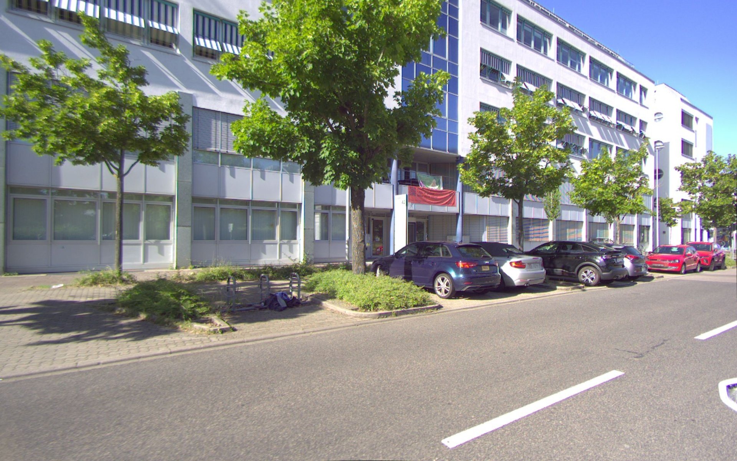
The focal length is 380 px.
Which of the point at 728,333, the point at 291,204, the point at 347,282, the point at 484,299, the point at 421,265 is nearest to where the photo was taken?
the point at 728,333

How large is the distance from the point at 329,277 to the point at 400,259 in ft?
8.32

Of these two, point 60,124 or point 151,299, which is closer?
point 151,299

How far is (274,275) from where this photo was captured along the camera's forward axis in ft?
41.9

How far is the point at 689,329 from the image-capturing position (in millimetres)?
6423

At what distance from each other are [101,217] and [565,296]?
51.4ft

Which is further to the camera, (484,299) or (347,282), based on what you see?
(484,299)

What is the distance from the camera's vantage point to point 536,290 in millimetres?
10961

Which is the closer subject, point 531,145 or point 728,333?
point 728,333

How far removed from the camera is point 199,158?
608 inches

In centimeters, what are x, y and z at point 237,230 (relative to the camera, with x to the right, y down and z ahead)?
(-595, -11, 1674)

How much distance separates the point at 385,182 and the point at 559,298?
42.0 ft

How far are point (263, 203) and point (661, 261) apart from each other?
788 inches

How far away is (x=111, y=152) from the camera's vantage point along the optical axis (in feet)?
35.0

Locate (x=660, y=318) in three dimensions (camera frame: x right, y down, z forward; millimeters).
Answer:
(5486, 1554, 7165)

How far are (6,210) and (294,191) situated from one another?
32.8 feet

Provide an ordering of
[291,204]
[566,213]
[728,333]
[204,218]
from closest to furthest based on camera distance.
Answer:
[728,333] → [204,218] → [291,204] → [566,213]

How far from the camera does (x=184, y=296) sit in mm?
6831

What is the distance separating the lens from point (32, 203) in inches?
506

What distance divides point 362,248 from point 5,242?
468 inches

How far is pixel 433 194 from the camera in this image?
2307 centimetres

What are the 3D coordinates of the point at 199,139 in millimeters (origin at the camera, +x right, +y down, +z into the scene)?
(-6962, -3647, 15348)

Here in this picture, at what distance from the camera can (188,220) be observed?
50.1 feet
